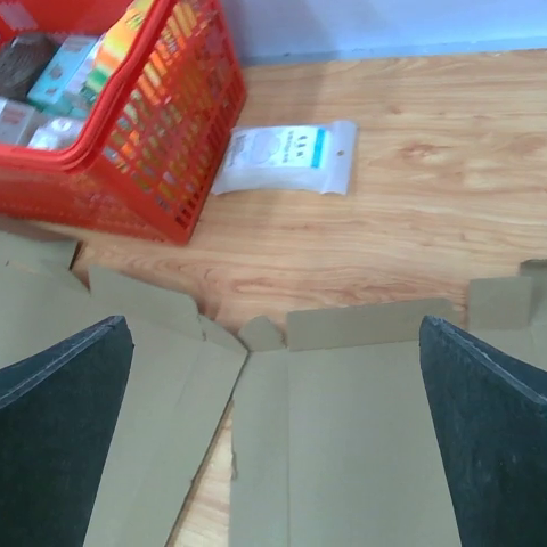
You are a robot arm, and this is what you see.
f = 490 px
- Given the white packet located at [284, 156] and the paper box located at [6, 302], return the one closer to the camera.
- The white packet.
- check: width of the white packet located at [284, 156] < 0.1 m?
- Yes.
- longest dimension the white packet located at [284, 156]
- 0.158 m.
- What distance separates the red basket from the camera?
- 0.476 m.
